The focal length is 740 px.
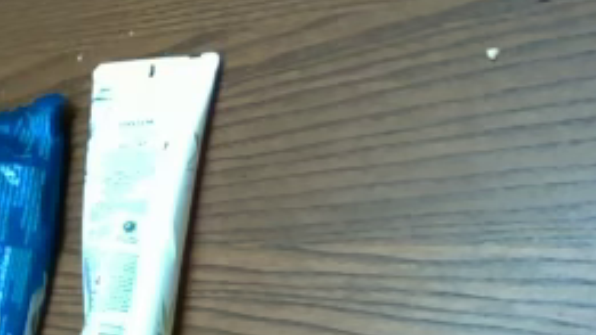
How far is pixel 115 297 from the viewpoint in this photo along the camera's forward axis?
1.120ft

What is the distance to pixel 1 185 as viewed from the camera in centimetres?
39.1

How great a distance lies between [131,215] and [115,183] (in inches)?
0.89

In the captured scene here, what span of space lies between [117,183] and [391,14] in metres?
0.16

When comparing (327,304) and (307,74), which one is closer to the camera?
(327,304)

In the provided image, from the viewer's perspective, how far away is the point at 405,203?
13.54 inches

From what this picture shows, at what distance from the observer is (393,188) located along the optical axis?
348mm

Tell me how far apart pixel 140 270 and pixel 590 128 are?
0.692 ft

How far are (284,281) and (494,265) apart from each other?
0.10m

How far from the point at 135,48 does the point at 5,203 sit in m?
0.12

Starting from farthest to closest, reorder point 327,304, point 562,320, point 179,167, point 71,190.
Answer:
point 71,190
point 179,167
point 327,304
point 562,320

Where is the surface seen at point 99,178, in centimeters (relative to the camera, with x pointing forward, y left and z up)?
(37.9, 10.3, -0.6)

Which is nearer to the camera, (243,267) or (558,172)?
(558,172)

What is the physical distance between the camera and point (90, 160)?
38.9cm

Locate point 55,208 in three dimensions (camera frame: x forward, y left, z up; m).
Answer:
(0.404, 0.135, -0.023)

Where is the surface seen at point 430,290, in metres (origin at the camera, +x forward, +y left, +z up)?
(0.329, -0.058, -0.055)

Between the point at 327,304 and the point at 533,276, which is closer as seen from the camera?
the point at 533,276

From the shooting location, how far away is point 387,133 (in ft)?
1.17

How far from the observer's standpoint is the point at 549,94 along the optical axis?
1.092ft

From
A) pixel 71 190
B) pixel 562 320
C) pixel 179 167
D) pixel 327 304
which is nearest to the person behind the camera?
pixel 562 320

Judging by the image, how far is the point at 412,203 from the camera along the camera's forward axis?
13.49 inches

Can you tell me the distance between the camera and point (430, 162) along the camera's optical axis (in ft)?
1.13

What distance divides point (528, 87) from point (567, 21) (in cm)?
3.4
